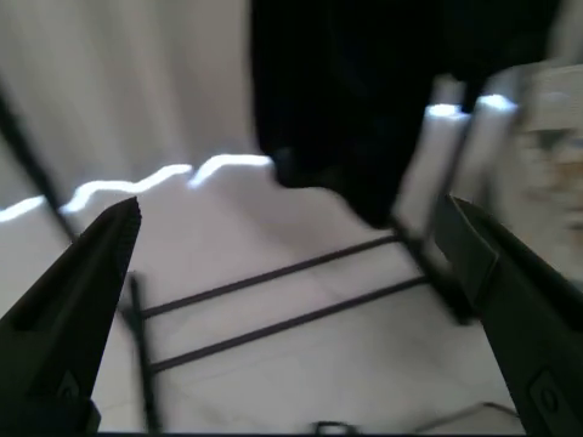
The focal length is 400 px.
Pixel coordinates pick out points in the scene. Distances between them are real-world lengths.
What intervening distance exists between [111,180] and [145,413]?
682 millimetres

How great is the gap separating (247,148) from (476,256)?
1096 millimetres

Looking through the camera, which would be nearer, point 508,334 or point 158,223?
point 508,334

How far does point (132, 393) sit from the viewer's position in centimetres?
80.2

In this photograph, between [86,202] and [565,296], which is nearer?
[565,296]

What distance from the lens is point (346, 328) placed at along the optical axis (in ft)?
3.020

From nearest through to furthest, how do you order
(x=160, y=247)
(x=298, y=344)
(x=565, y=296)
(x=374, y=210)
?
(x=565, y=296)
(x=374, y=210)
(x=298, y=344)
(x=160, y=247)

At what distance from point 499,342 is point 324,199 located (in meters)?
1.028

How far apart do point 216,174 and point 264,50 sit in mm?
647

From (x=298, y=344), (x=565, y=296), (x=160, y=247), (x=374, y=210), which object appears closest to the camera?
(x=565, y=296)

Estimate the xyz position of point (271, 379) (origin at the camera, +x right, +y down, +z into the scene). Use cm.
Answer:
(-4.4, 34.4, 83.6)

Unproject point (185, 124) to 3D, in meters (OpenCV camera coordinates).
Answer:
(-0.304, -0.268, 1.101)

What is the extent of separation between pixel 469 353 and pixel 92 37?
1107 millimetres

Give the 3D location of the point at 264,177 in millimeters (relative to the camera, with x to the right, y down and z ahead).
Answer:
(-88, -127, 1238)

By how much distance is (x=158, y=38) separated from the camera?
92.3cm

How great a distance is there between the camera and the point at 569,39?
1.329 m

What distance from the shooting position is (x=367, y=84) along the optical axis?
0.558 m

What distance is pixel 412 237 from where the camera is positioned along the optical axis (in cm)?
109.6

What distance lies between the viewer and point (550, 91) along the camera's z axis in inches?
31.85

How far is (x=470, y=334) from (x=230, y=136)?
0.820 metres

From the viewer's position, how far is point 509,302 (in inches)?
6.34

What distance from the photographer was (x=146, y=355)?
0.858m

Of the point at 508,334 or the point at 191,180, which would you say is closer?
the point at 508,334
